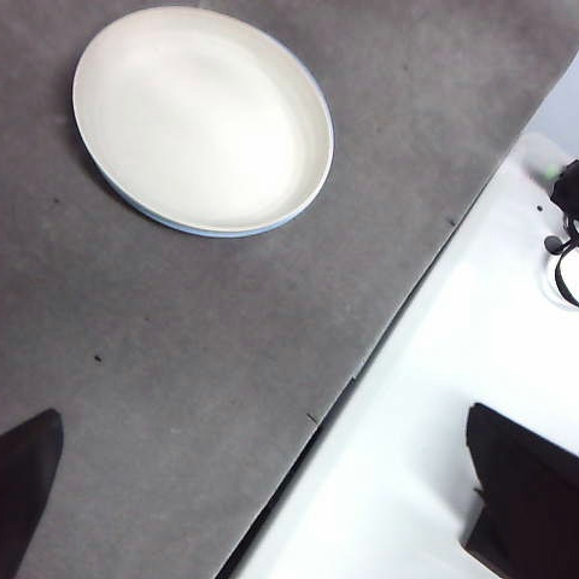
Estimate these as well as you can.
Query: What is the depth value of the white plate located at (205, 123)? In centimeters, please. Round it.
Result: about 45 cm
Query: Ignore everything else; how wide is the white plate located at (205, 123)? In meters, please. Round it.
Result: about 0.21 m
